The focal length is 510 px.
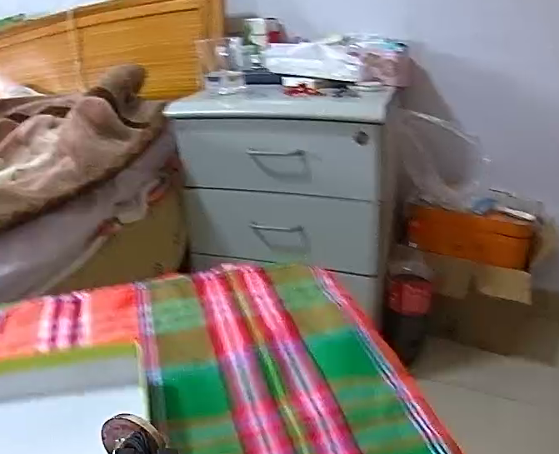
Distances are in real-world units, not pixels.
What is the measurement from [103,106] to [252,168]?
1.046 ft

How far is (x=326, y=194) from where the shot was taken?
928 mm

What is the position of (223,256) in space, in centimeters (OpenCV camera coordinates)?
(-11.3, 5.9, 103.6)

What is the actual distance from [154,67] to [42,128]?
38.8 centimetres

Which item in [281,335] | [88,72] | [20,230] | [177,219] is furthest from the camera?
[88,72]

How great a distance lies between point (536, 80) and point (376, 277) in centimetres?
69.4

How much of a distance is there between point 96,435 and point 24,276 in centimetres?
47.2

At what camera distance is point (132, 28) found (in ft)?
4.369

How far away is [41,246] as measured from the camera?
0.704m

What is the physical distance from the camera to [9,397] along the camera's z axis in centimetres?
30.7

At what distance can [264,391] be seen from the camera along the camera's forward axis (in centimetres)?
32.6

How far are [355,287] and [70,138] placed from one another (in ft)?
1.992

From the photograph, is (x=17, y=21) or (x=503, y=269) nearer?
(x=503, y=269)

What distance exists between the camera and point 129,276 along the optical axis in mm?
917

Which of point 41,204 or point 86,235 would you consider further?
point 86,235

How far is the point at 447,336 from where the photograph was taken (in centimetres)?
120.8

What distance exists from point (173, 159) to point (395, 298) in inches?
22.02

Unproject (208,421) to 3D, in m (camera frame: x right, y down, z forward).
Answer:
(-0.042, 0.120, 0.301)

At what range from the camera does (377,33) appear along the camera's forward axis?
125.0 centimetres

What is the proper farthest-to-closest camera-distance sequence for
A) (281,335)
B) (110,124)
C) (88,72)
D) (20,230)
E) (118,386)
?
(88,72) → (110,124) → (20,230) → (281,335) → (118,386)

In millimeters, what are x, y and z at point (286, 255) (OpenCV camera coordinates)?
(13, 54, 992)

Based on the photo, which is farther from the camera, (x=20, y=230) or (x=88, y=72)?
(x=88, y=72)

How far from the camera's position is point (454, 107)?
1239 millimetres
